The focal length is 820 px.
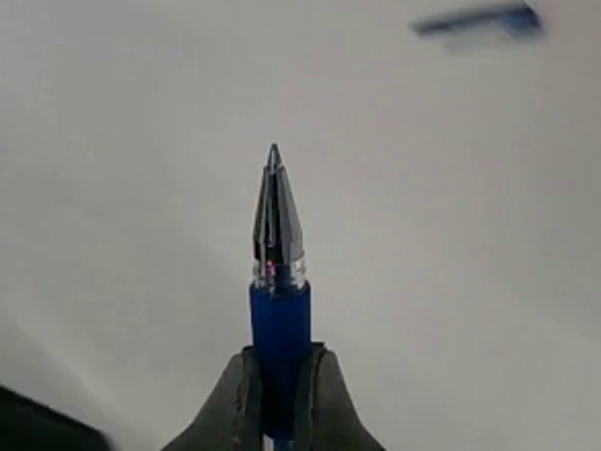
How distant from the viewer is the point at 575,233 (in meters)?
0.28

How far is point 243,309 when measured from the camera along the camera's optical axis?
34.1cm

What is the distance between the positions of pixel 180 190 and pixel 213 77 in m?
0.05

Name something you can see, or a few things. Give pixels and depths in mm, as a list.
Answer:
- blue pen (278, 305): 133 mm

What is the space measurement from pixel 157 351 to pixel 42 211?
0.10 metres

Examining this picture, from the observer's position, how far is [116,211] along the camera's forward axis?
0.39m

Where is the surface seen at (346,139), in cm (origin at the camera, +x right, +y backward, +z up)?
(1.9, -33.3, 3.5)

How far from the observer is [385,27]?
0.33 meters

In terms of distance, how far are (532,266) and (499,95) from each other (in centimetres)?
6.6

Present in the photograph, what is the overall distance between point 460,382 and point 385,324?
36 mm

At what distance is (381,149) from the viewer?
1.062 feet

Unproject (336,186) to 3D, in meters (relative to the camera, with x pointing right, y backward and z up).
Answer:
(0.015, -0.330, 0.016)

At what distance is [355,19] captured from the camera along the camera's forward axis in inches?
13.46

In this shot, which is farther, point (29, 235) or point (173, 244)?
point (29, 235)

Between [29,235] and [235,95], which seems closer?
[235,95]

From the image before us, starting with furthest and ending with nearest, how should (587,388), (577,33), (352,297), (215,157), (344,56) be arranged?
(215,157), (344,56), (352,297), (577,33), (587,388)

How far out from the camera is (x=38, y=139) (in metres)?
0.42

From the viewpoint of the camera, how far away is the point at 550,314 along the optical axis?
279 mm
